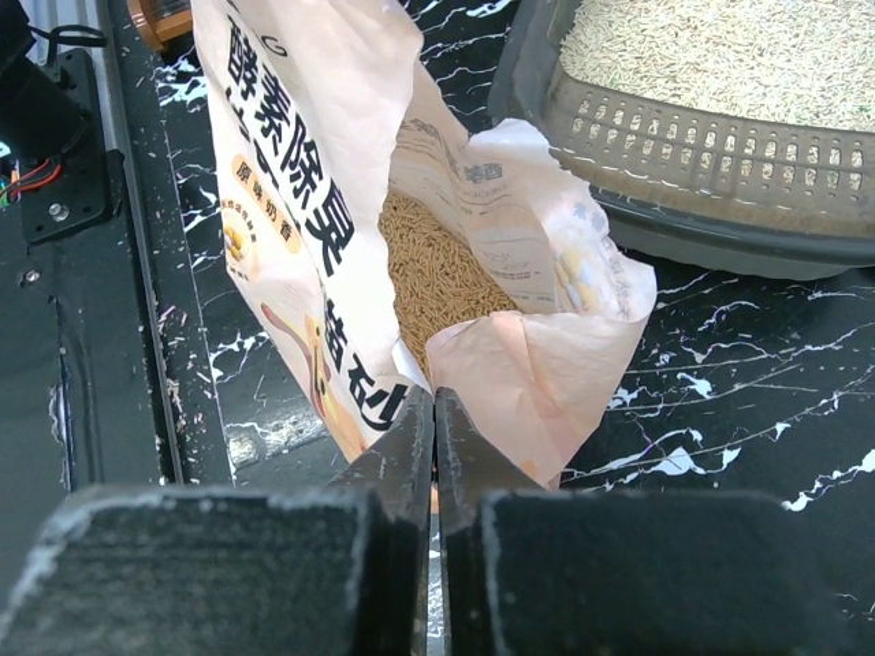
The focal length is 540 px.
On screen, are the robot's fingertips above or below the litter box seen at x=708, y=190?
Below
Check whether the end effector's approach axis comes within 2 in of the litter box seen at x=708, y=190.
Nope
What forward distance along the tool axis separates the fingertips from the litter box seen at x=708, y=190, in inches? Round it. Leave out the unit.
6
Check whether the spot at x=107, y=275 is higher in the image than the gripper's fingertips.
Yep
